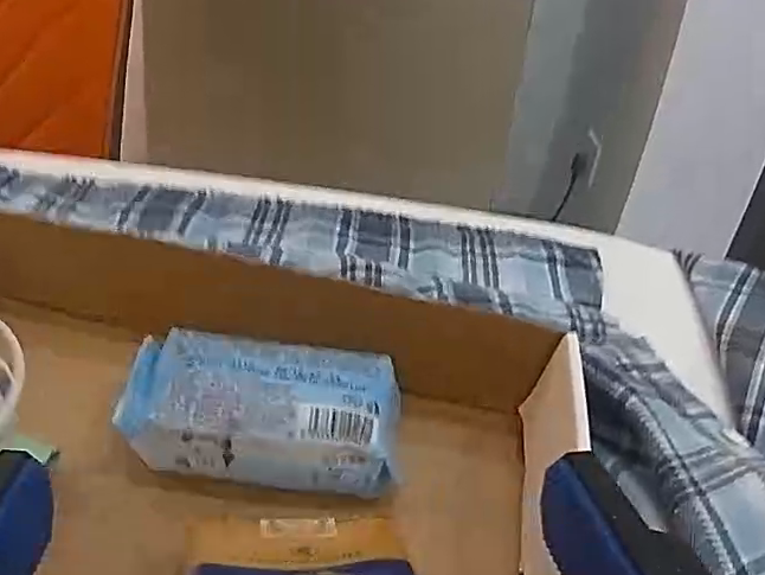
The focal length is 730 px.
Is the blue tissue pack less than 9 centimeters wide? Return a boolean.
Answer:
True
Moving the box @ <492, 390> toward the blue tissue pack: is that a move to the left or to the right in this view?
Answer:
Left
